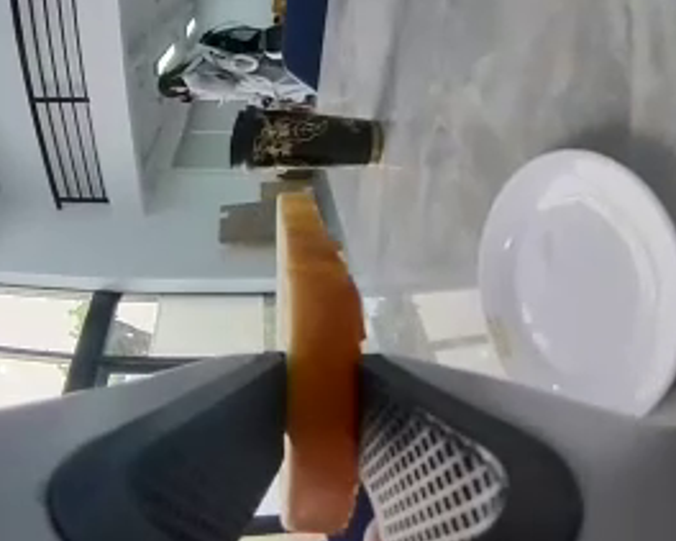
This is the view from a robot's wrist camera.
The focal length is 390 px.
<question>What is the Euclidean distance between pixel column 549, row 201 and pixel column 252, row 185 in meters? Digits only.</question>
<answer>5.34</answer>
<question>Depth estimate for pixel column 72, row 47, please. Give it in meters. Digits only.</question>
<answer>3.10</answer>
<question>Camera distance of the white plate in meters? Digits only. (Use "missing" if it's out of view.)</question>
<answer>0.20</answer>
